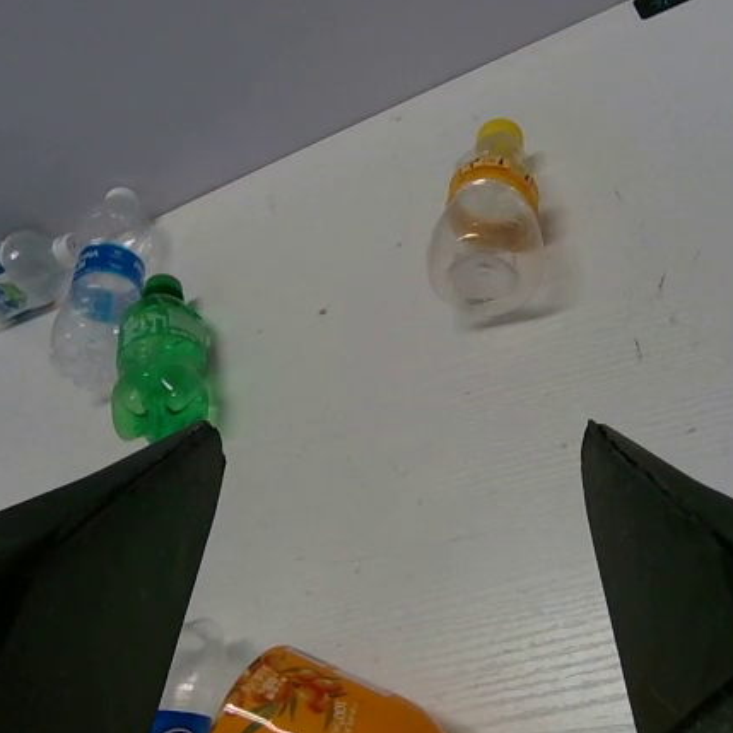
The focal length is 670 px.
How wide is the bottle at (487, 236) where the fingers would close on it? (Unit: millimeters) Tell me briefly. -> A grasp on the bottle at (487, 236) requires a jaw opening of about 57 mm.
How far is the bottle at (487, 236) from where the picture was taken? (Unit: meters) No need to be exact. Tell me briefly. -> The camera sees the bottle at (487, 236) at a depth of 0.38 m.
